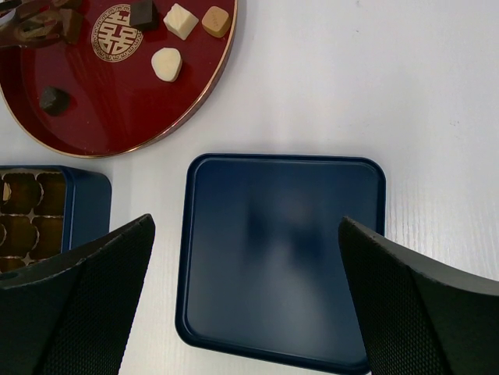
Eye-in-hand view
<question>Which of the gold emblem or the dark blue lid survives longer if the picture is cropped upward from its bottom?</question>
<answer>The gold emblem.</answer>
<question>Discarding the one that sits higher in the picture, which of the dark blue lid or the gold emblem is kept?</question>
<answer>The dark blue lid.</answer>
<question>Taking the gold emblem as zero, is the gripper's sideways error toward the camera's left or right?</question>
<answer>Right.</answer>
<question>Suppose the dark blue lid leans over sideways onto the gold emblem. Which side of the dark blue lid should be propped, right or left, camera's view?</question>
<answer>Left.</answer>
